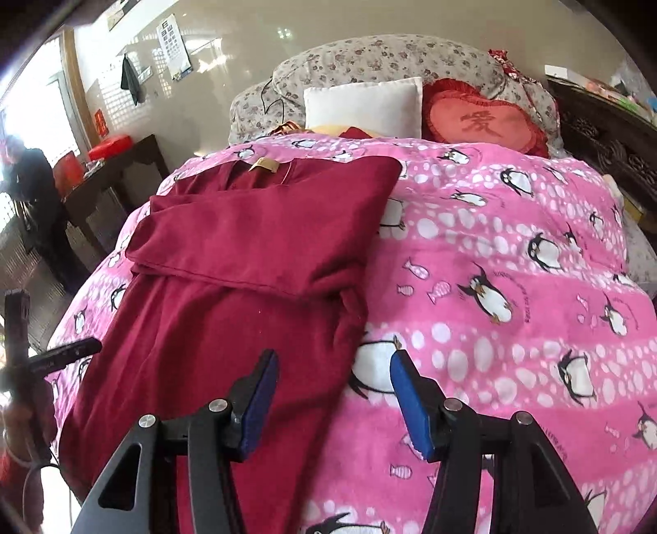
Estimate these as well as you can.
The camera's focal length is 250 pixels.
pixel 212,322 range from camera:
22 centimeters.
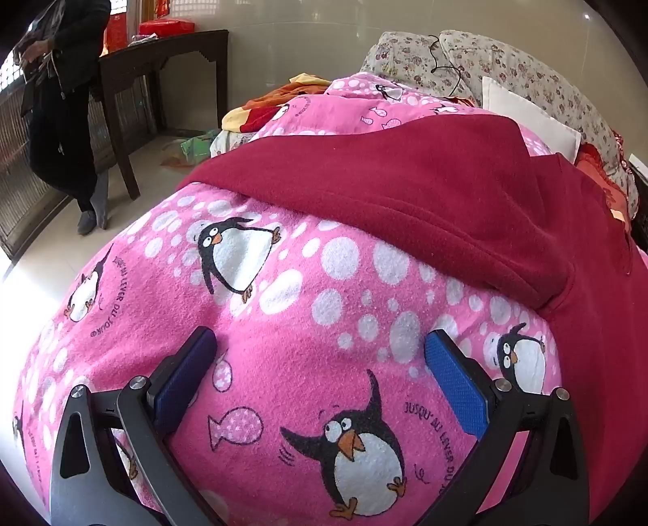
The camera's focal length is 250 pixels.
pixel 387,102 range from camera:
24 centimeters.
